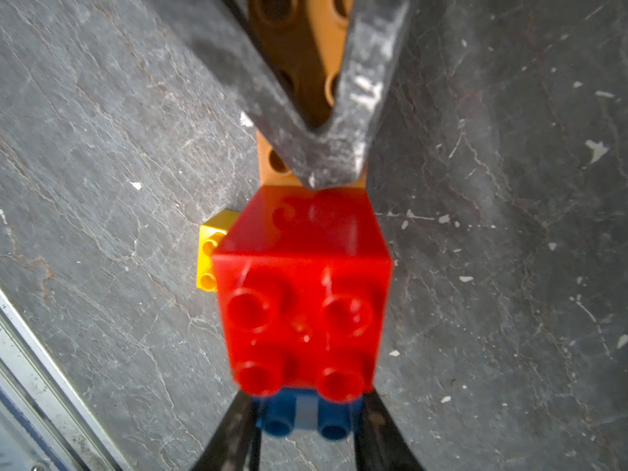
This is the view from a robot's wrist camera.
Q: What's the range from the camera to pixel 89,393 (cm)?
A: 19.9
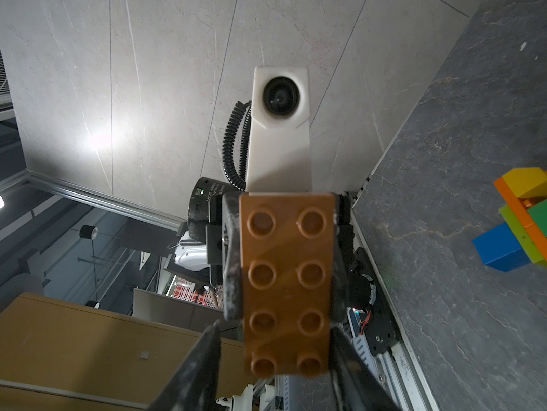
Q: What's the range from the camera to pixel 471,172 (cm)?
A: 33.8
